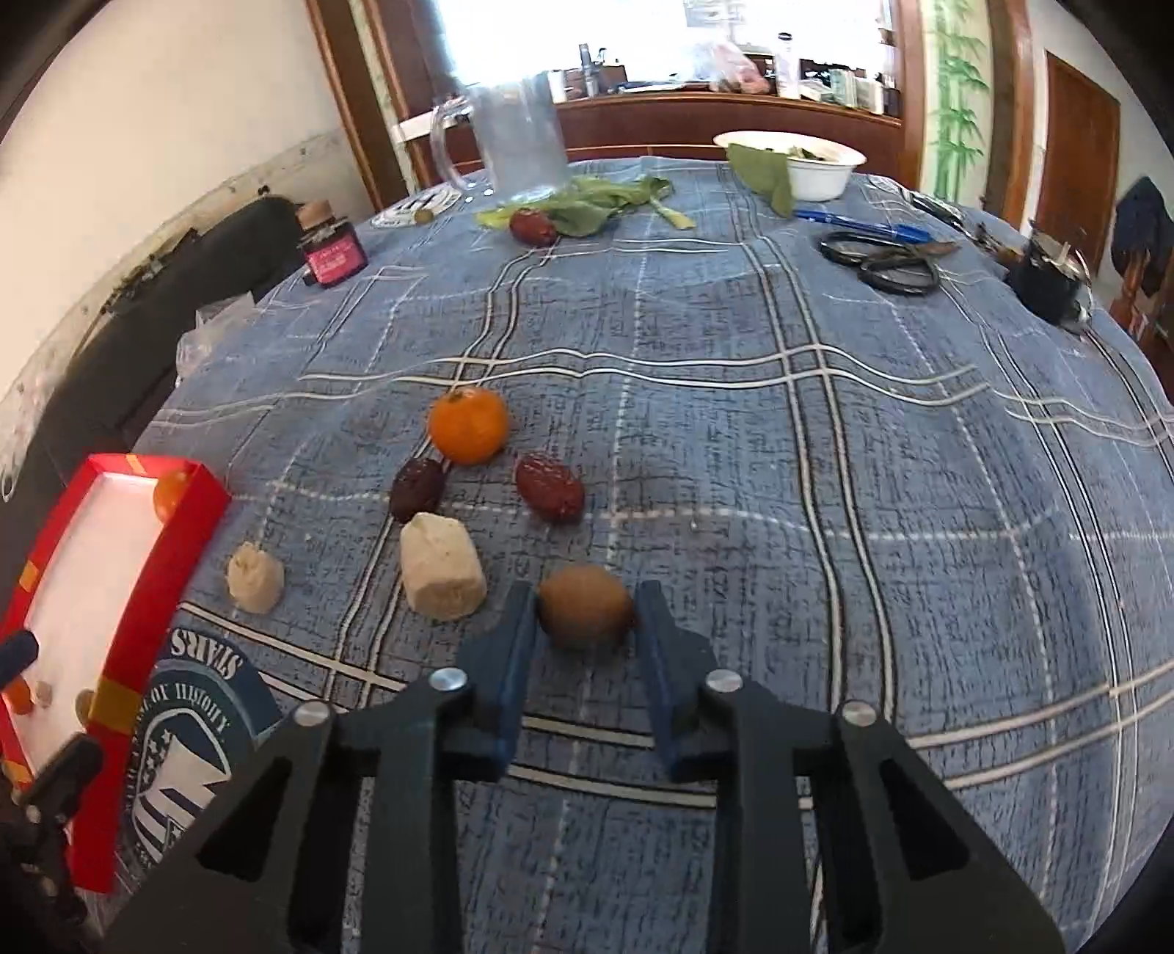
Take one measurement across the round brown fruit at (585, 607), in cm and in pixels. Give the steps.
True size ≈ 2.2 cm
Opposite edges: (583, 564), (588, 649)
Size in pixels = √((588 − 583)² + (649 − 564)²) = 85 px
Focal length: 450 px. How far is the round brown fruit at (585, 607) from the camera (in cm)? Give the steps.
Depth = focal length × true size ÷ size in pixels = 450 × 2.2 ÷ 85 = 11.6 cm
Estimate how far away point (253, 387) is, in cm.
26.1
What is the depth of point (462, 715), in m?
0.07
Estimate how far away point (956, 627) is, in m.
0.10
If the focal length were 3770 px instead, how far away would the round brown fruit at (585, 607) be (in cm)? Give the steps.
Depth = focal length × true size ÷ size in pixels = 3770 × 2.2 ÷ 85 = 97.6 cm
